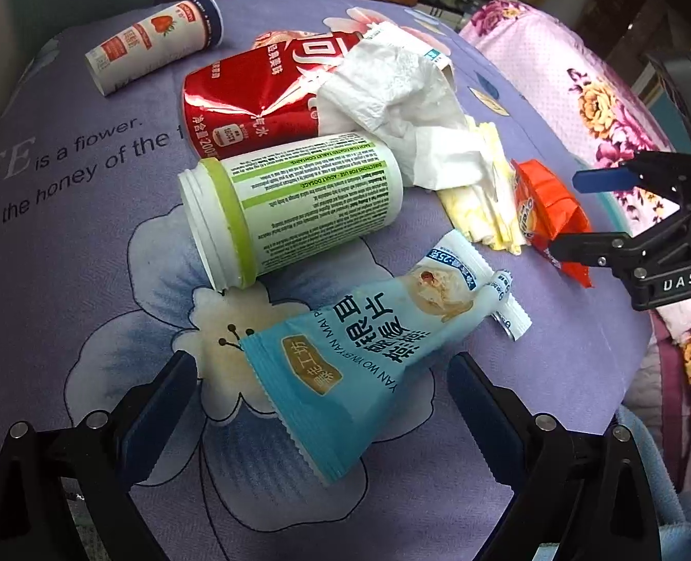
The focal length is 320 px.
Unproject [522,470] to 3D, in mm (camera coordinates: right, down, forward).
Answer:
(45, 48, 59)

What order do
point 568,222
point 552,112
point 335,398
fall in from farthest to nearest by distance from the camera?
point 552,112 > point 568,222 > point 335,398

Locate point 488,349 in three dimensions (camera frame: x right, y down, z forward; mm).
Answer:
(81, 39, 162)

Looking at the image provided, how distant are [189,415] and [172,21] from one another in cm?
26.6

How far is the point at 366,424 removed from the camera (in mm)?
98

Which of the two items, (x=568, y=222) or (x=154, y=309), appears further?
(x=568, y=222)

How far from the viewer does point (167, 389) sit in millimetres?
81

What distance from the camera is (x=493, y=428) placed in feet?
0.256

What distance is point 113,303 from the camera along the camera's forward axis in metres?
0.118

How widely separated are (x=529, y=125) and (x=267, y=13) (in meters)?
0.330

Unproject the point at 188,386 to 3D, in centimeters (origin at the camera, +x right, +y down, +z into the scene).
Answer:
(-5.5, 3.8, 9.8)

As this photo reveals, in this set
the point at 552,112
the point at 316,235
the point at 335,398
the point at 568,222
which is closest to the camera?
the point at 335,398

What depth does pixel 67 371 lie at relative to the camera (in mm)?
98

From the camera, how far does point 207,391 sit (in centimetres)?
11.9

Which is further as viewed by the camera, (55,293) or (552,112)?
(552,112)

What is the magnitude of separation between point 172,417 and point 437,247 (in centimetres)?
14.6

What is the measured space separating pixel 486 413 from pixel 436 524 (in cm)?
8.8

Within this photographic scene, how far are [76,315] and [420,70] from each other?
0.197 metres

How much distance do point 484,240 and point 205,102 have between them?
0.172 metres

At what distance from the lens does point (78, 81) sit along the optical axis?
160 mm

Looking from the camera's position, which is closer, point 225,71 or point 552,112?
point 225,71

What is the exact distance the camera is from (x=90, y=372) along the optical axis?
102 mm

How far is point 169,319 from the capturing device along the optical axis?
12.4cm
